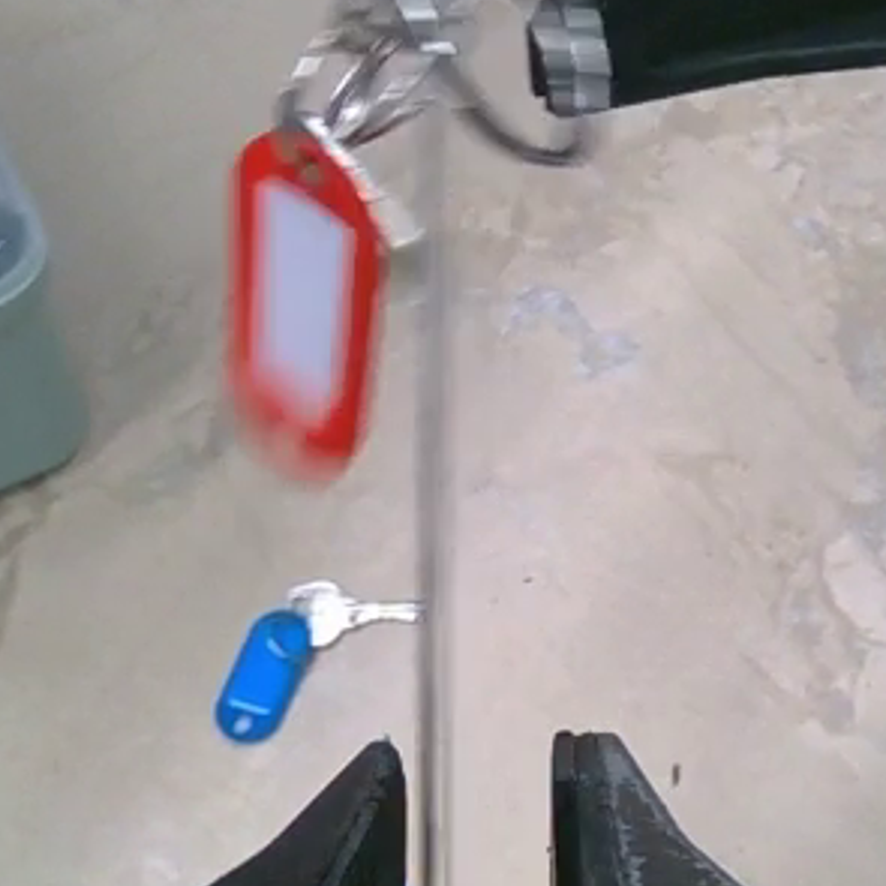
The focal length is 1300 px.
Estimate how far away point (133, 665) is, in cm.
44.1
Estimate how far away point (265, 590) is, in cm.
45.7
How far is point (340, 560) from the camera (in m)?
0.464
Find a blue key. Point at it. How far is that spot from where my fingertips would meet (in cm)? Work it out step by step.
Where the fingertips would meet: at (496, 752), depth: about 14.8 cm
Blue key: at (268, 671), depth: about 43.6 cm
Forward = object depth - fingertip depth = 43.6 - 14.8 = 28.8 cm
Right of the fingertips: about -9.3 cm
Down from the fingertips: about 2.0 cm
Straight-line distance = sqrt(forward^2 + right^2 + down^2) = sqrt(28.8^2 + (-9.3)^2 + 2.0^2) = 30.3 cm
